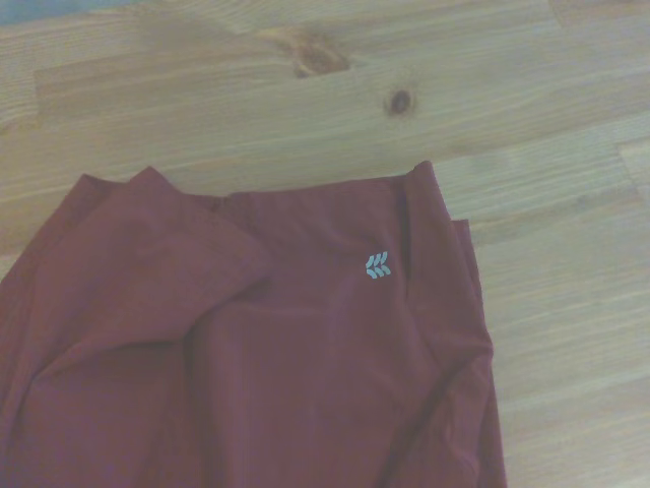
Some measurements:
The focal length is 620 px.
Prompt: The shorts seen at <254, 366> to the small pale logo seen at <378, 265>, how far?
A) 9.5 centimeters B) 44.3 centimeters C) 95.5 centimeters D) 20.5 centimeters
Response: A

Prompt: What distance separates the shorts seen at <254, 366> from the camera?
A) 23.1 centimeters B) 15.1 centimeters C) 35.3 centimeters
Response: C

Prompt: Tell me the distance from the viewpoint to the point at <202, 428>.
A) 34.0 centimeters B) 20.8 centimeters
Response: A

